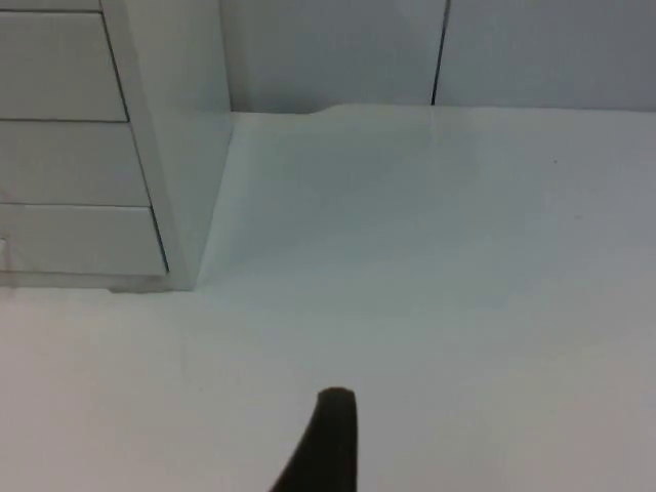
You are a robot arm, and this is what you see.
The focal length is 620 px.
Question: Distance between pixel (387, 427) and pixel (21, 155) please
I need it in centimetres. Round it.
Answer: 33 centimetres

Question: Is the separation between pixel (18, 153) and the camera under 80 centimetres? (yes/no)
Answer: yes

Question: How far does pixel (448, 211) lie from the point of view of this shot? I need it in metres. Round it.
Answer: 0.63 metres

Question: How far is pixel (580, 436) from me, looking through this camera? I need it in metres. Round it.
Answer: 0.45 metres

